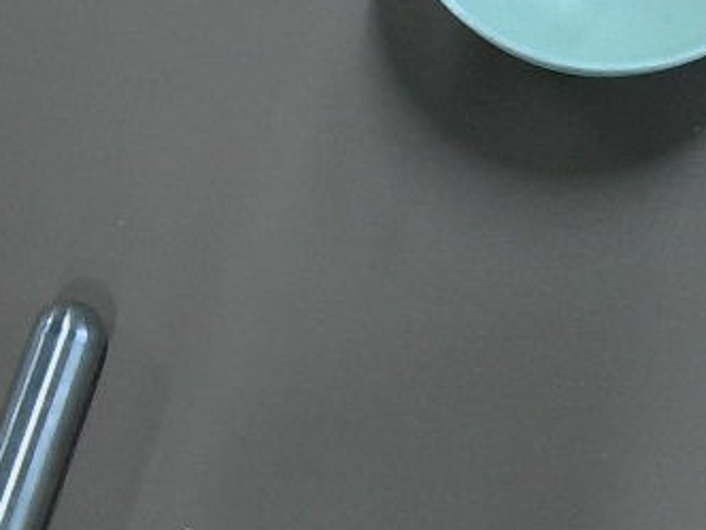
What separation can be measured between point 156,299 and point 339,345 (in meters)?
0.07

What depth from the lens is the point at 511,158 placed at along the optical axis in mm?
331

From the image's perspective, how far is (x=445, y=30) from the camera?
1.110 feet

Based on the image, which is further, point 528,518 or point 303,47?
point 303,47

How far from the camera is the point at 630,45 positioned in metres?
0.30

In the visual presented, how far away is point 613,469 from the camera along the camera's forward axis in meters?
0.32

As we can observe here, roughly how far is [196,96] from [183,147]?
0.062ft

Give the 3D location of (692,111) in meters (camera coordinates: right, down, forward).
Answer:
(0.114, -0.051, 0.321)

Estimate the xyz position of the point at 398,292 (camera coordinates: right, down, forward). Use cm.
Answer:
(1.6, 0.9, 33.5)

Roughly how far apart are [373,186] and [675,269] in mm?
105

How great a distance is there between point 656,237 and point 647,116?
4.1 cm

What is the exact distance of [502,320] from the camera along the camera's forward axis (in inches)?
12.92

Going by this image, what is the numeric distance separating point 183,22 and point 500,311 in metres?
0.15

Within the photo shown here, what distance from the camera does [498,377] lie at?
1.074ft

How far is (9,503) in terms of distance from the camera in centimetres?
33.6

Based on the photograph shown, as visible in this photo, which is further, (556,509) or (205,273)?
(205,273)

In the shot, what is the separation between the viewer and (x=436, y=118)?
1.105 ft

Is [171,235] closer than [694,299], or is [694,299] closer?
[694,299]

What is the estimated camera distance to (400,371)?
1.094ft

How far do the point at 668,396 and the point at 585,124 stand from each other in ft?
0.31

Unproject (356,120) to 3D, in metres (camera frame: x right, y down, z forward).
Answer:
(0.001, -0.051, 0.342)
